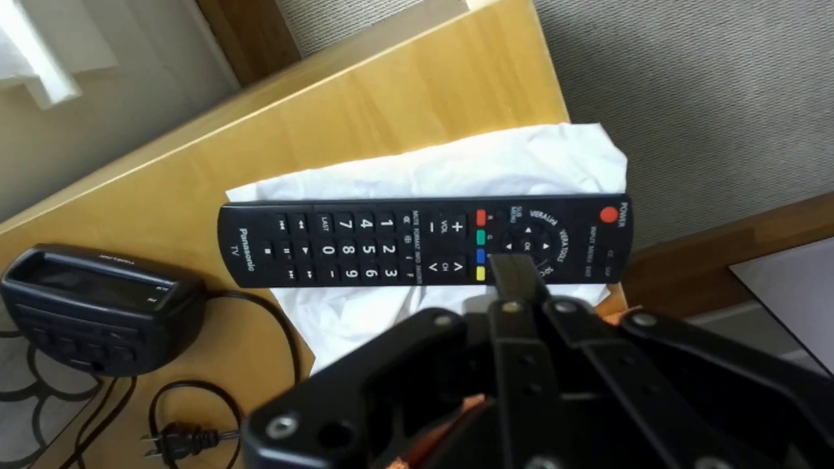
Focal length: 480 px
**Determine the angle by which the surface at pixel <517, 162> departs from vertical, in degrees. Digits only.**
81

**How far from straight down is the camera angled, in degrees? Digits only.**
25

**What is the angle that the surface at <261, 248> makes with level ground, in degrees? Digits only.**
4

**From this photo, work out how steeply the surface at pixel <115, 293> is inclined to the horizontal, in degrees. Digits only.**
81

